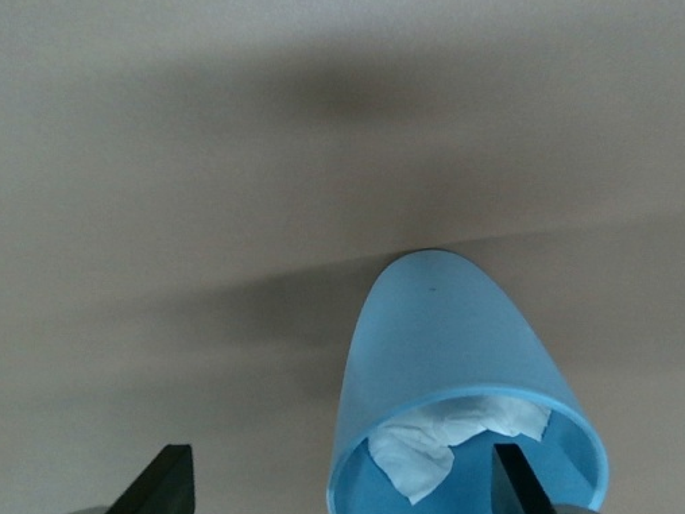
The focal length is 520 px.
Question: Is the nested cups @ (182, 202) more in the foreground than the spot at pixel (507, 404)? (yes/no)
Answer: Can't see any nested cups.

